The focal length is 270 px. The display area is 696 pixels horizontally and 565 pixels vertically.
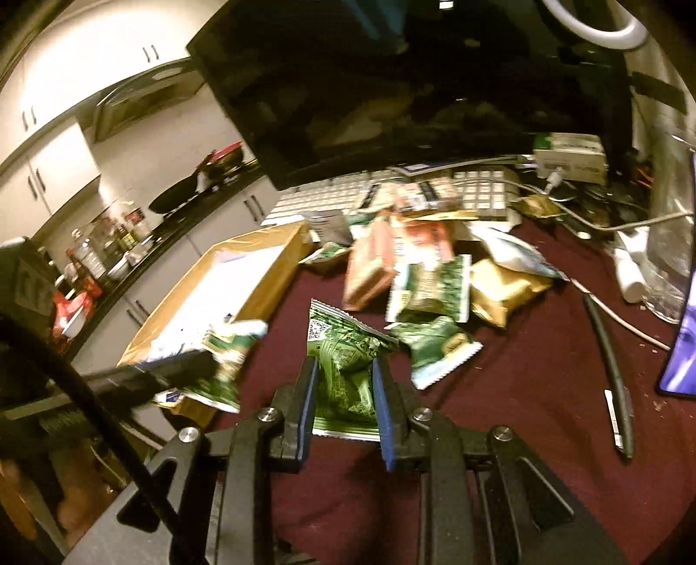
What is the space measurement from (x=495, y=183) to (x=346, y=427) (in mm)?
328

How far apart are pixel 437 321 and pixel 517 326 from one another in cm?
6.4

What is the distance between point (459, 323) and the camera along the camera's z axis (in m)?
0.193

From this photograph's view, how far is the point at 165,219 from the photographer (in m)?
1.177

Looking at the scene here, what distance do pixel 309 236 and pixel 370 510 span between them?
0.343m

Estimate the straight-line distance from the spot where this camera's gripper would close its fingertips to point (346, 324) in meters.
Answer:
0.024

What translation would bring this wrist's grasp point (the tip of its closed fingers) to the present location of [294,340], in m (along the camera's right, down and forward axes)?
(-0.050, 0.008, 0.123)

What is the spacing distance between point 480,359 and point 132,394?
7.89 inches

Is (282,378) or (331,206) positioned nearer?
(282,378)

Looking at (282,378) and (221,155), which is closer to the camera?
(282,378)

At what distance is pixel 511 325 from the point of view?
0.172 meters

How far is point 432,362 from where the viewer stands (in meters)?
0.165

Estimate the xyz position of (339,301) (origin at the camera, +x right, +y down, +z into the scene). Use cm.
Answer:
(-0.6, 0.8, 27.2)

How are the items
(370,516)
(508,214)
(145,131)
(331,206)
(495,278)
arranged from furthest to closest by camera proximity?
(145,131), (331,206), (508,214), (495,278), (370,516)

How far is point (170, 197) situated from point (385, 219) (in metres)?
1.204

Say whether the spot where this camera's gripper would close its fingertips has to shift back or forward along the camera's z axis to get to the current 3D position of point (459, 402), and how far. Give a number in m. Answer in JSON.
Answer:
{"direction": "forward", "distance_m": 0.020}

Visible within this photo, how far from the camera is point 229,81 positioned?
36.2 cm

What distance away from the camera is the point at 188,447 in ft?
0.186

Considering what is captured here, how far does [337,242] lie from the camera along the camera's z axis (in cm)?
33.7

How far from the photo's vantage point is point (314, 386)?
95 millimetres

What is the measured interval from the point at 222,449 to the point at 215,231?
1.199 metres

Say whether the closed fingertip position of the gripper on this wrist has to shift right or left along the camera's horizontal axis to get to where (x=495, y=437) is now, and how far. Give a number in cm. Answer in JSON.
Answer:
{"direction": "right", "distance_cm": 4.3}

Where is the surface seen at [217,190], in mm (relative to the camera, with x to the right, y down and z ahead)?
(-654, -532, 1185)

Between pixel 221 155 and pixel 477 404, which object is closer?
pixel 477 404

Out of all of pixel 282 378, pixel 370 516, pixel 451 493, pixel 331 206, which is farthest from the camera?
pixel 331 206

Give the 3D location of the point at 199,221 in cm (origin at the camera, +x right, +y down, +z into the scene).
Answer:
(-63.3, -31.8, 101.0)

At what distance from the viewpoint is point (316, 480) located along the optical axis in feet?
0.462
